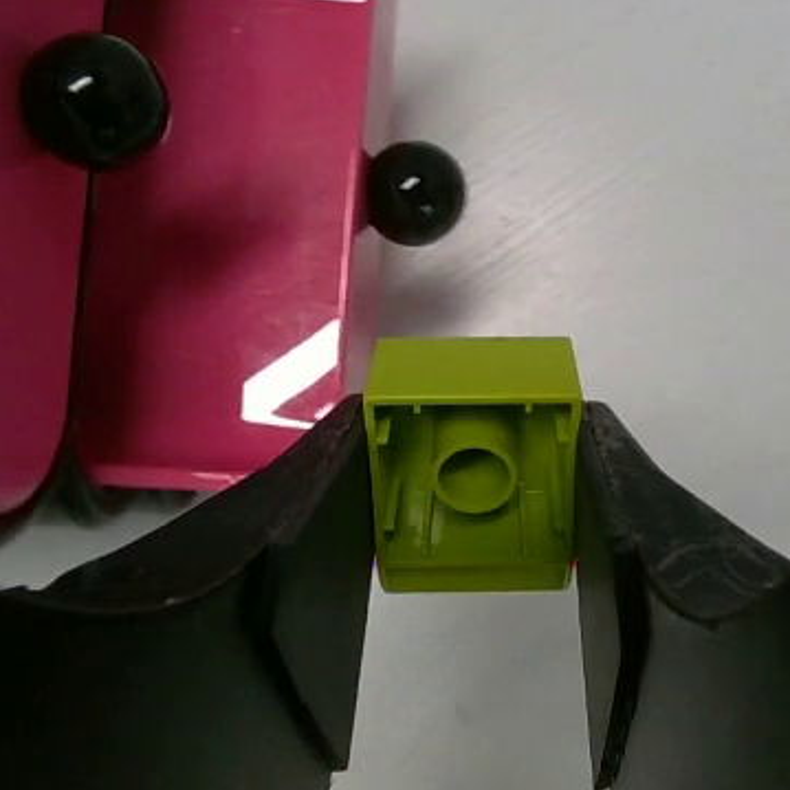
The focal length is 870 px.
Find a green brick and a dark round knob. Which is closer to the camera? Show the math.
Green brick: at (469, 414), depth ≈ 13.7 cm
Dark round knob: at (93, 93), depth ≈ 18.6 cm
Depths: 13.7 < 18.6
Answer: green brick
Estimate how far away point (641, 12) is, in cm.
36.4
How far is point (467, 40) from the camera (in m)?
0.360
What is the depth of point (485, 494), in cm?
13.8
